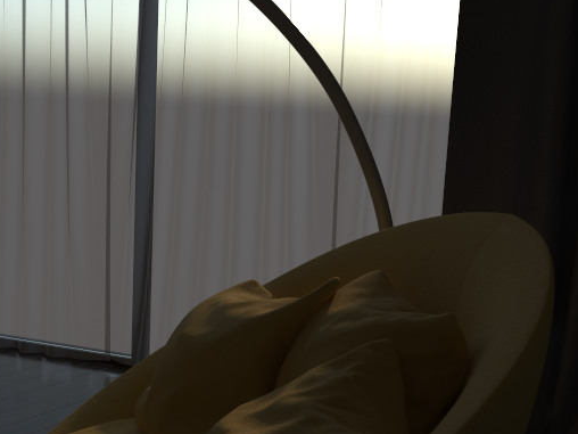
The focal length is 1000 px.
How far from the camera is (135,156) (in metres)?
4.40

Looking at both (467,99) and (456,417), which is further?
(467,99)

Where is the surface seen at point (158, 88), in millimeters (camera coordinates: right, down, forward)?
(-568, -561, 4429)

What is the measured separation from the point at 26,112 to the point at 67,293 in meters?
0.85

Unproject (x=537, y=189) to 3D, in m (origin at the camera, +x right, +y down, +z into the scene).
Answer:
(0.83, -0.09, 3.34)

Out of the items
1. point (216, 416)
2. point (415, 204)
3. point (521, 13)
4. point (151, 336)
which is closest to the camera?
point (216, 416)

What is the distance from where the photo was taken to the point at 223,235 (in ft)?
14.3

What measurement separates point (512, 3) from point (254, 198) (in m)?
1.40

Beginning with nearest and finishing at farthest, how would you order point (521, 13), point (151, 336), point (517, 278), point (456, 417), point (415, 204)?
1. point (456, 417)
2. point (517, 278)
3. point (521, 13)
4. point (415, 204)
5. point (151, 336)

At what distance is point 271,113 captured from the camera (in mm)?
4158

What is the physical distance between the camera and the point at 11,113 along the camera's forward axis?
473 cm

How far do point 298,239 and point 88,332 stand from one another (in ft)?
3.83

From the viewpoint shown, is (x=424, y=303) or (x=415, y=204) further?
(x=415, y=204)

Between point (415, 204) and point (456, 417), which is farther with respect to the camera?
point (415, 204)

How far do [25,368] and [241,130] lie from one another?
58.2 inches

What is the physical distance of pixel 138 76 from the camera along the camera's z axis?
172 inches

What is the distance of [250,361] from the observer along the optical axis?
6.90 ft

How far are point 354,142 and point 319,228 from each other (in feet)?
4.11

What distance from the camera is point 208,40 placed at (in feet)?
14.1

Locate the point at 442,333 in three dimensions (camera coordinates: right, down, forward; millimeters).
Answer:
(276, 210, 1791)

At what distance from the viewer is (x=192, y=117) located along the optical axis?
431 centimetres

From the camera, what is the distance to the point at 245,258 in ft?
14.0

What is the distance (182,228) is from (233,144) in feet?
1.42
